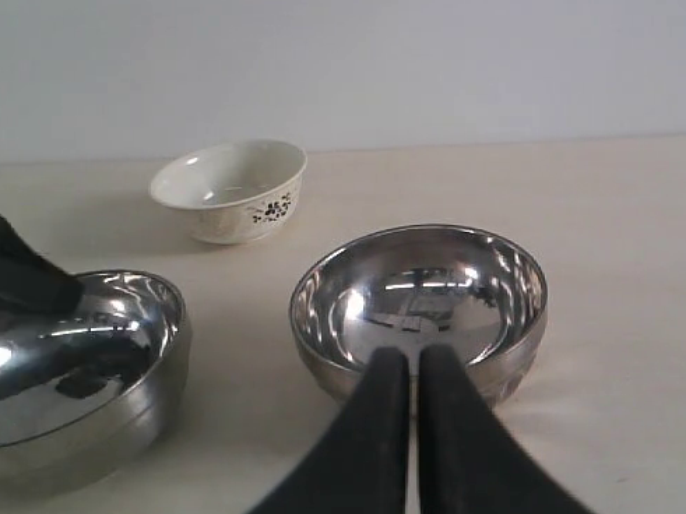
the white bowl at x=247, y=210 side relative to gripper (left/right) = left
claw tip to the fluted steel bowl at x=410, y=288 distance (m) = 0.292
camera depth of the white bowl at x=247, y=210 (m) = 0.526
